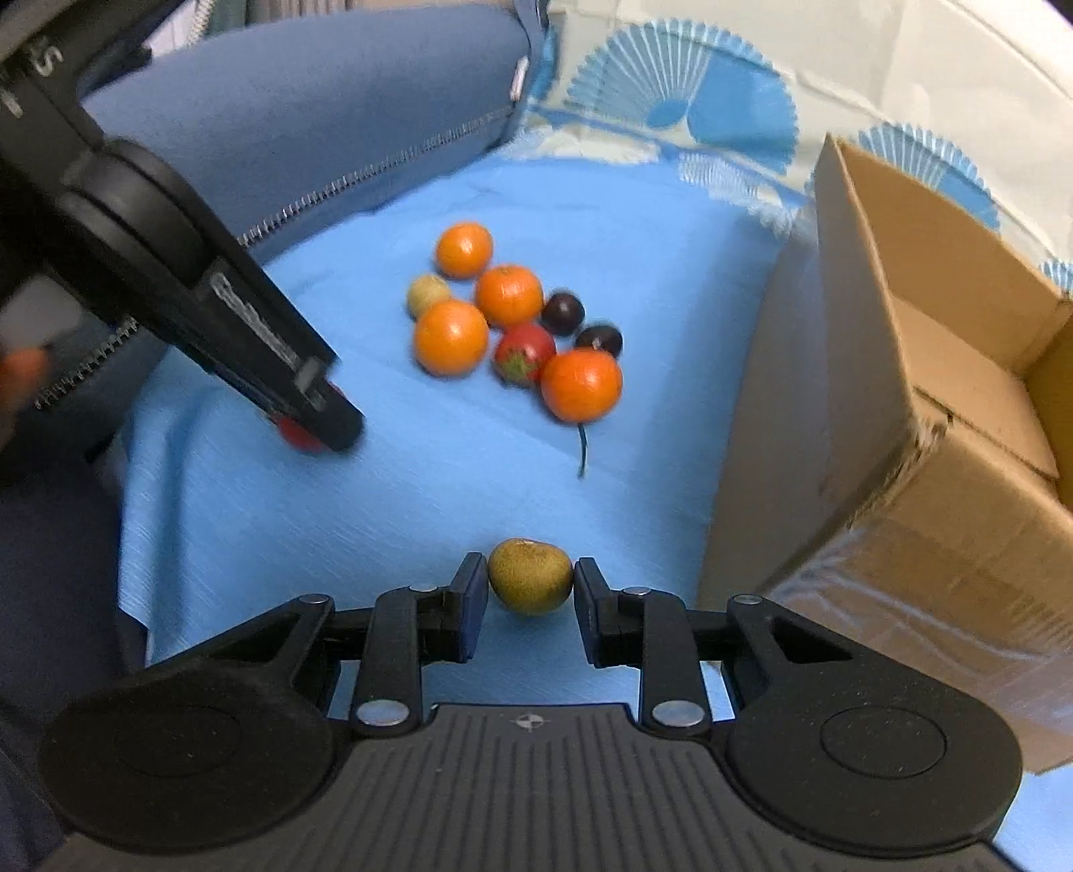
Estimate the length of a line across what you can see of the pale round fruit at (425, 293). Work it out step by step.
Actual size ≈ 2.7 cm
Edge pixels: (406, 306), (445, 280)
Size in pixels = √((445 - 406)² + (306 - 280)²) = 47 px
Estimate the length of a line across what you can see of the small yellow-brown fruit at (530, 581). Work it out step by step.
Actual size ≈ 2.3 cm
Edge pixels: (530, 540), (530, 616)
Size in pixels = 616 - 540 = 76 px
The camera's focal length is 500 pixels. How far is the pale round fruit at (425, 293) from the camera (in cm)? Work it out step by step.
Depth = focal length · actual size / size in pixels = 500 · 2.7 / 47 = 28.7 cm
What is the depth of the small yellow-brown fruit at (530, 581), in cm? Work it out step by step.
Depth = focal length · actual size / size in pixels = 500 · 2.3 / 76 = 15.1 cm
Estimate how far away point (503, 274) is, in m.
0.276
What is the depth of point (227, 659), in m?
0.066
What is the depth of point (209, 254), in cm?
8.7
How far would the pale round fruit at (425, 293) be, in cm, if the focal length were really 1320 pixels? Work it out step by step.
Depth = focal length · actual size / size in pixels = 1320 · 2.7 / 47 = 75.8 cm
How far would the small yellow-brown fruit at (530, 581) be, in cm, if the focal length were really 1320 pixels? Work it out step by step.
Depth = focal length · actual size / size in pixels = 1320 · 2.3 / 76 = 39.9 cm
